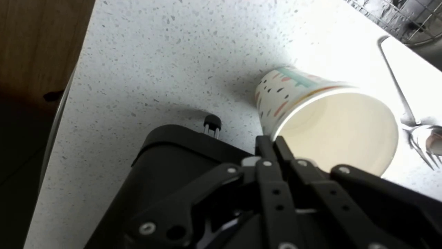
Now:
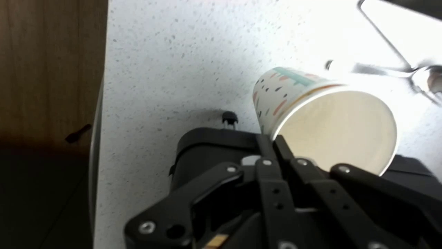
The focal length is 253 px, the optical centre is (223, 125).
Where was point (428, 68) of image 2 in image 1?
[431, 127]
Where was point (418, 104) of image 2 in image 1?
[408, 160]
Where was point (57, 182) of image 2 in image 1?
[22, 138]
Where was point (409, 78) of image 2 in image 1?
[409, 131]
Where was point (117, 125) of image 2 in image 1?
[87, 97]
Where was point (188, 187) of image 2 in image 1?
on the gripper
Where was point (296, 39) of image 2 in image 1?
[305, 58]
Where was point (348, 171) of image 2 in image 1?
on the gripper
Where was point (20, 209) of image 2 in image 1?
out of view
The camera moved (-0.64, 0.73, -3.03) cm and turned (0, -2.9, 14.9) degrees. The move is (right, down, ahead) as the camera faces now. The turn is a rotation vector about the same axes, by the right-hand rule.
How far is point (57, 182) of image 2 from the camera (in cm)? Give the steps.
In image 1: (22, 138)
Lens distortion: small
Without the rotation = (22, 138) rotated by (0, 2.9, -14.9) degrees = (52, 185)
Shift in x = 52 − 57 = -5 px, too small to triangulate
Depth by eye ≈ 122.7 cm
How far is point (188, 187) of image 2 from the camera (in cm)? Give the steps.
In image 1: it moves with the camera, so can't triangulate
Depth by eye ≈ 10.6 cm
